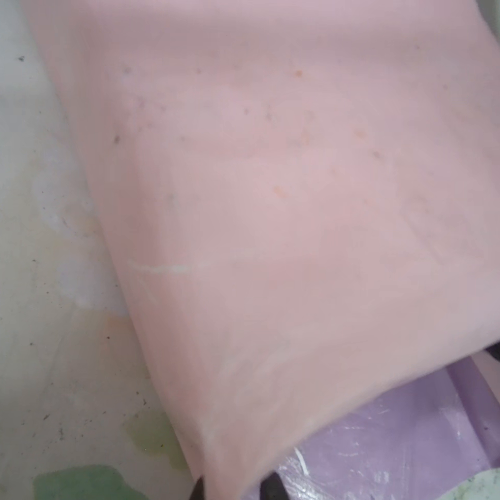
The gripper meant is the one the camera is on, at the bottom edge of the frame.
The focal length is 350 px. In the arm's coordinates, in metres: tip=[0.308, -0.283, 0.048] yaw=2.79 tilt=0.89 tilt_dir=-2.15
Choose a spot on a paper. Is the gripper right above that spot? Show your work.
Paper: at (293, 187)
Where the gripper would land: (209, 487)
Error right in the picture ≈ -0.001 m
Error up in the picture ≈ 0.060 m
Picture right, in the arm's axes = (cos(yaw), sin(yaw)) = (cos(2.79), sin(2.79)) = (-0.939, 0.344)
Picture up, in the arm's axes = (-sin(yaw), cos(yaw)) = (-0.344, -0.939)
Move = error right · picture right + error up · picture up = -0.001 · (-0.939, 0.344) + 0.060 · (-0.344, -0.939) = (-0.020, -0.057) m
Goal = tip + move = (0.308, -0.283) + (-0.020, -0.057) = (0.288, -0.340) m
Length of the move = √((-0.020)² + (-0.057)²) = 0.060 m
Lined up (within 0.02 m)? 0.060 ≥ 0.02, so no
